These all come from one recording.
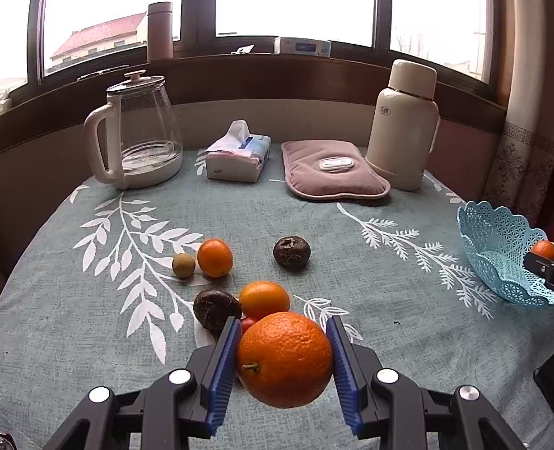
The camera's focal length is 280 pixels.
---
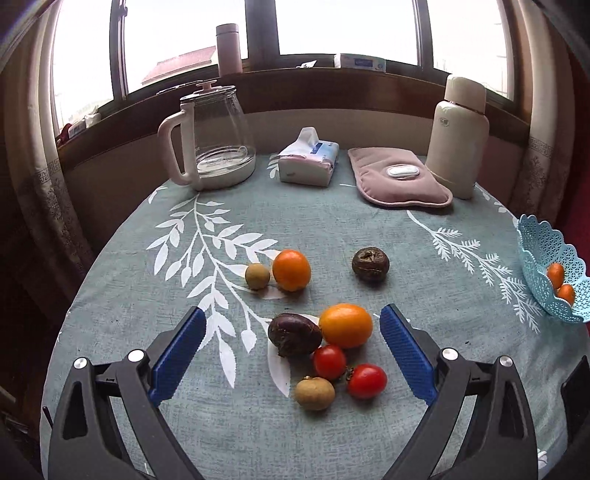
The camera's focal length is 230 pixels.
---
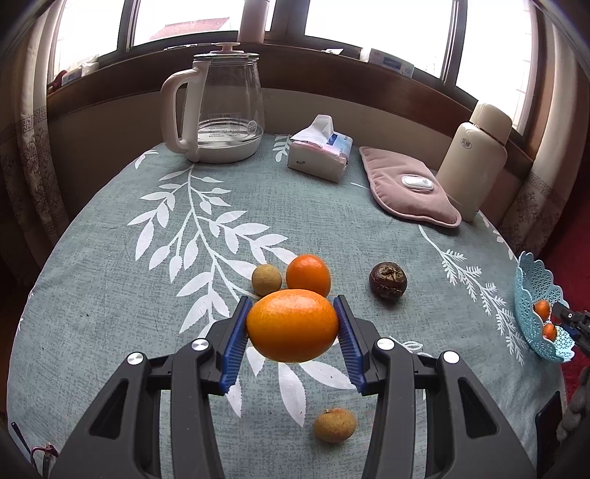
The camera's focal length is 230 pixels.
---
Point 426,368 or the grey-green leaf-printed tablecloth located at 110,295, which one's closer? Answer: point 426,368
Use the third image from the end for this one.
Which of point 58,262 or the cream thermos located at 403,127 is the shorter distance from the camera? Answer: point 58,262
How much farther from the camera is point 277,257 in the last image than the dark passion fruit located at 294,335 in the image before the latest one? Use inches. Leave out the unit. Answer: 2.8
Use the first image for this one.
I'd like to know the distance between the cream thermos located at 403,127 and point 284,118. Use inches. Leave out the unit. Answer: 12.2
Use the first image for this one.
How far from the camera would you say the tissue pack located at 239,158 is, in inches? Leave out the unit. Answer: 17.7
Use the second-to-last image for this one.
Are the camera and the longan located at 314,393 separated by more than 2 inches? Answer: yes
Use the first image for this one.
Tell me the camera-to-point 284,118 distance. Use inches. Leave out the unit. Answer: 25.7
